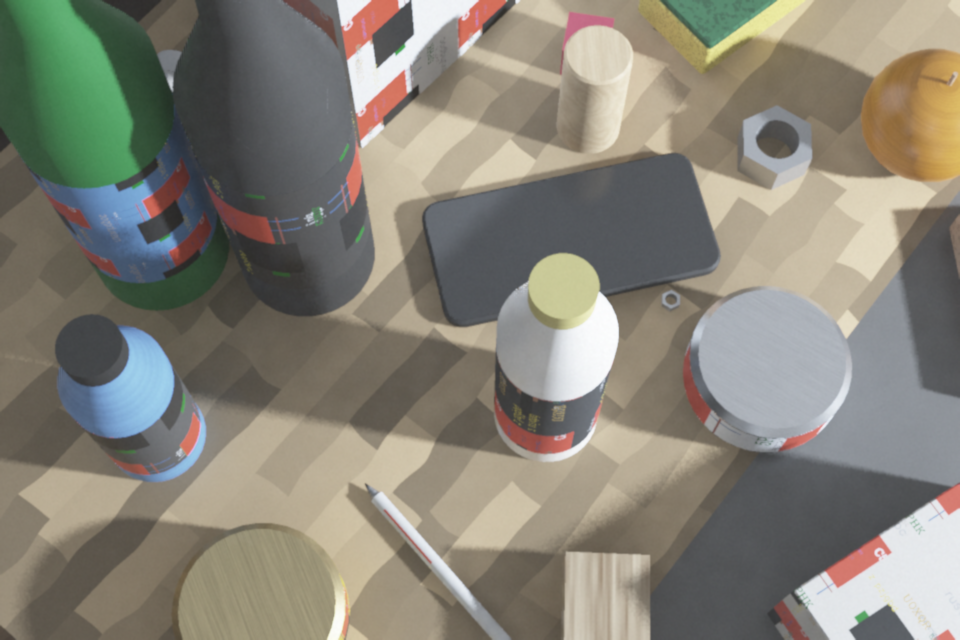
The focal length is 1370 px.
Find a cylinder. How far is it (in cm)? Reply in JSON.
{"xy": [593, 88], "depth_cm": 73.2}
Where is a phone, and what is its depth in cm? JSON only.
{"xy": [577, 215], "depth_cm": 77.7}
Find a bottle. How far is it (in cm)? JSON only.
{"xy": [553, 359], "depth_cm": 60.5}
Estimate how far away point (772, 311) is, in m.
0.727
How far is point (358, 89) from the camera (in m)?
0.746
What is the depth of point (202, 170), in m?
0.635
